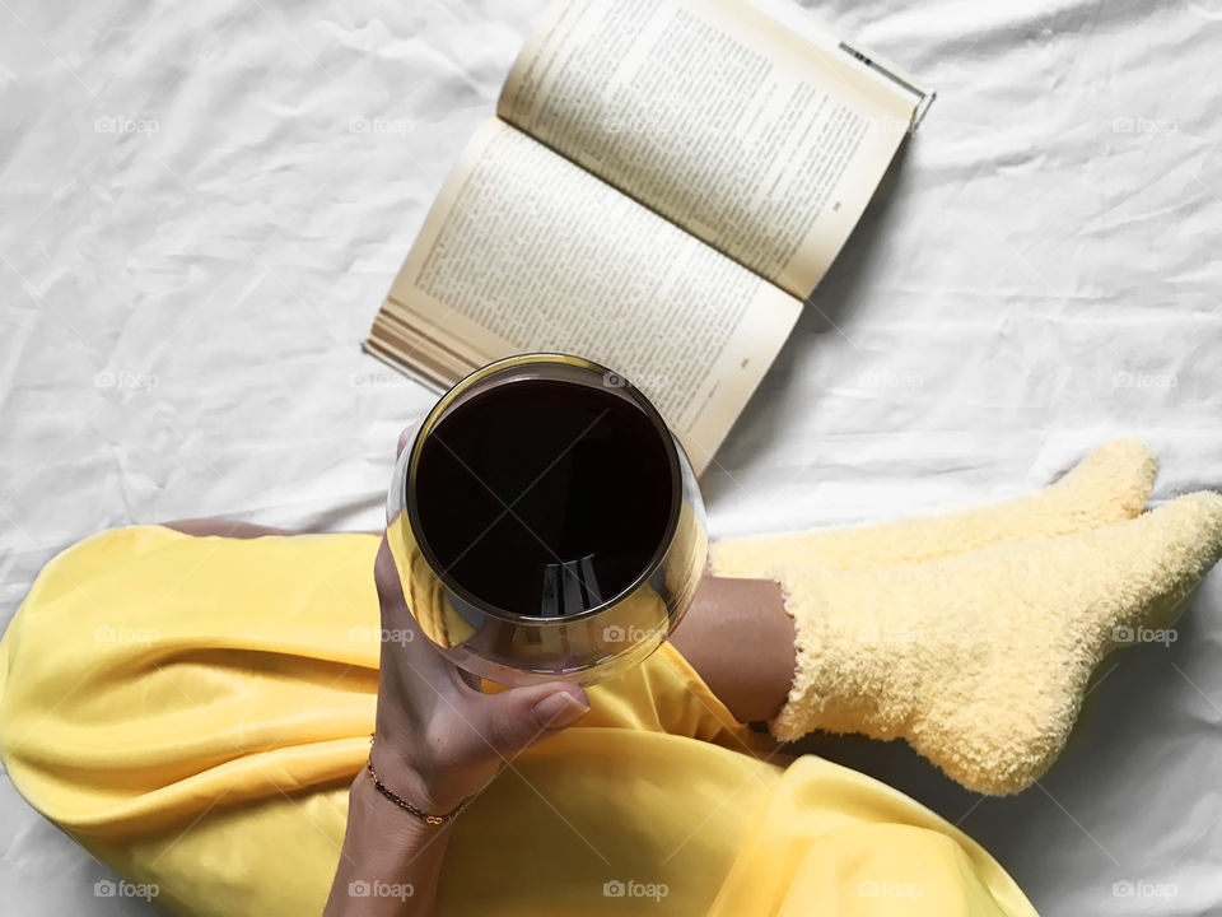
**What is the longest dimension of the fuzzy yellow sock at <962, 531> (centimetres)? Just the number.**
22.9

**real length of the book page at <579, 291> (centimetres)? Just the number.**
19.4

